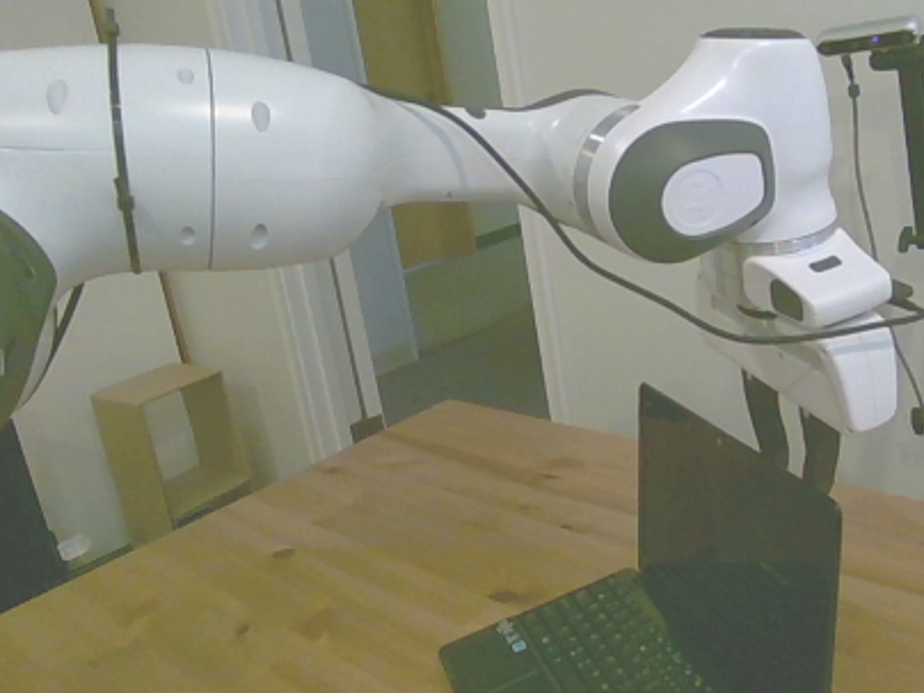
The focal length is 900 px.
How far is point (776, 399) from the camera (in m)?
0.704
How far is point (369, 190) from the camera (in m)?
0.454
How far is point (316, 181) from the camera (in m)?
0.421
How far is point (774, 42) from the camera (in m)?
0.538
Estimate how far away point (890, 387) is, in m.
0.572
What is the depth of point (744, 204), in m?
0.534
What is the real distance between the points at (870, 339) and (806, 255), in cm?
6.7
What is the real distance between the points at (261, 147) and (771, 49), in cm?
29.8
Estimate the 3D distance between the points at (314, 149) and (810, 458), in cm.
41.2
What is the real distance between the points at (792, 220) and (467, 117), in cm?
21.7
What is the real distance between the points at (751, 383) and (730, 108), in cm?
24.6
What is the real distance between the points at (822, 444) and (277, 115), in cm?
42.5
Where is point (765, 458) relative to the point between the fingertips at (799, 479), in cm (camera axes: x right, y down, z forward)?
-2.3, -1.3, 1.7
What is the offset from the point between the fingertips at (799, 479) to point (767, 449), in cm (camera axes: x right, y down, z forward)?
-2.2, -2.1, 1.4
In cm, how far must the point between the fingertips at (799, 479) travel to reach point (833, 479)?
4.3
